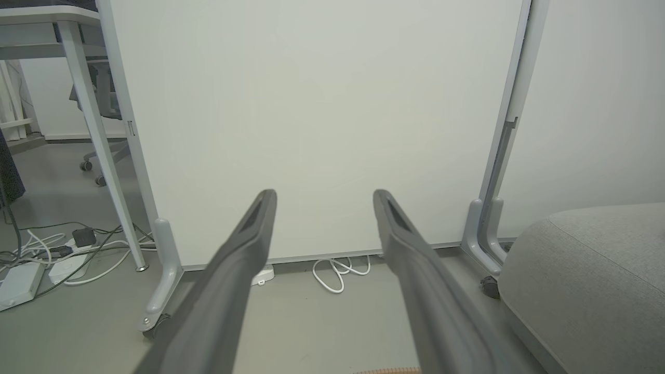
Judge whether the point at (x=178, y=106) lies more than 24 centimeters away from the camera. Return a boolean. true
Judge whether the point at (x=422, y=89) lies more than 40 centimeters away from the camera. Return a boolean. true
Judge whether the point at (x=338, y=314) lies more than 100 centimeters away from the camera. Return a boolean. false
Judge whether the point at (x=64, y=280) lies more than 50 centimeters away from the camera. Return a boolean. true
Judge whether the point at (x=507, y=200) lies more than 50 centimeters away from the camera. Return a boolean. true
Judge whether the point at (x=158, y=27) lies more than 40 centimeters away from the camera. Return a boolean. true
